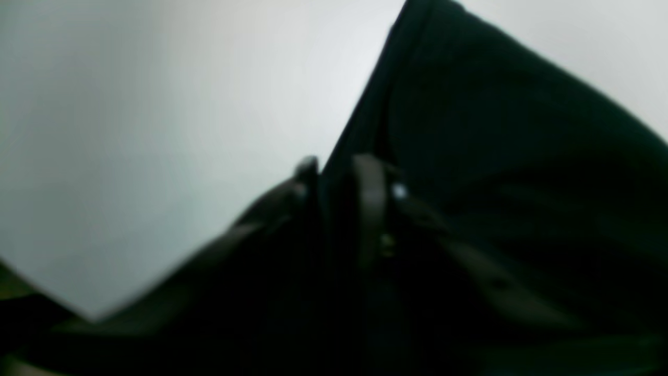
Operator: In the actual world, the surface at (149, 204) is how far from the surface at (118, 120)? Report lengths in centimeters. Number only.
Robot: 4.7
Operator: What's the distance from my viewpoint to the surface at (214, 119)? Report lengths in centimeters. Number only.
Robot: 15.1
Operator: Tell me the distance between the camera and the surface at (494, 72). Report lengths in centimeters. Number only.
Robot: 15.1
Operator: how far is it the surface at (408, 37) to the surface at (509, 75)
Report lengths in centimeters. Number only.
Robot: 5.8
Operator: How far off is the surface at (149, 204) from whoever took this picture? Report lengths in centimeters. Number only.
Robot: 14.9
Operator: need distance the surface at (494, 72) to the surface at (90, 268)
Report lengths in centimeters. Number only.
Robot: 23.7
